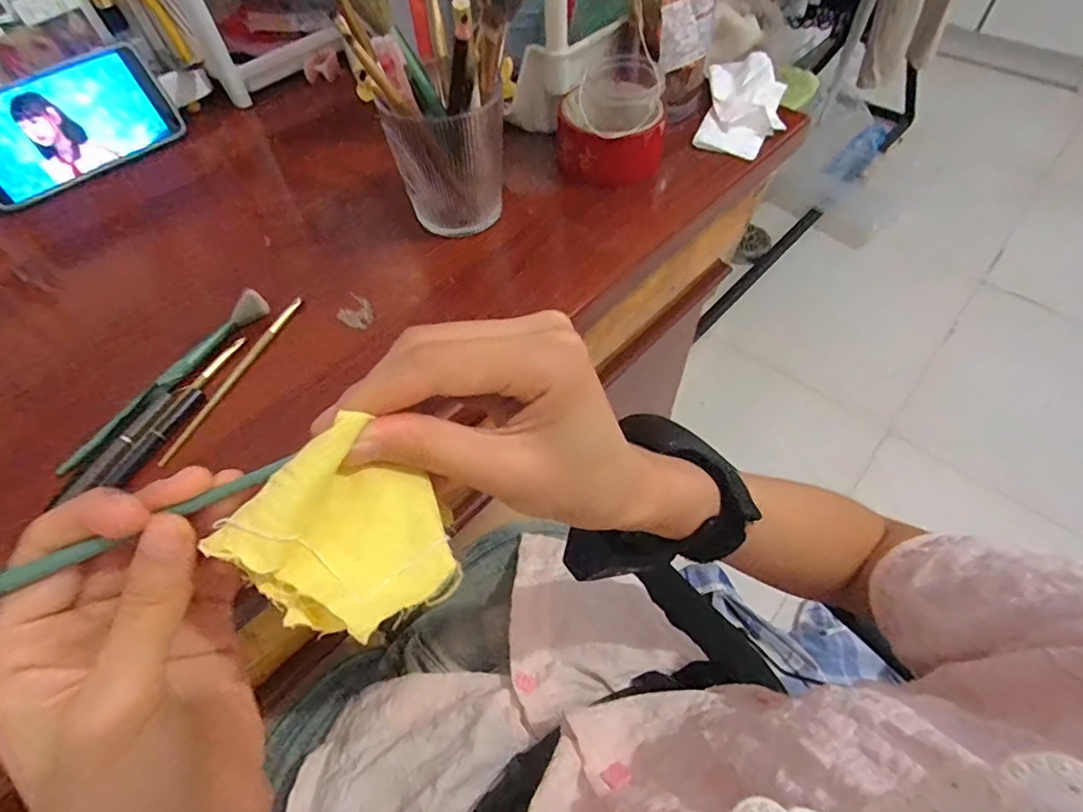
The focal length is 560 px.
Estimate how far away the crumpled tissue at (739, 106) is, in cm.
51.9
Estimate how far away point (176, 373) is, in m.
0.352
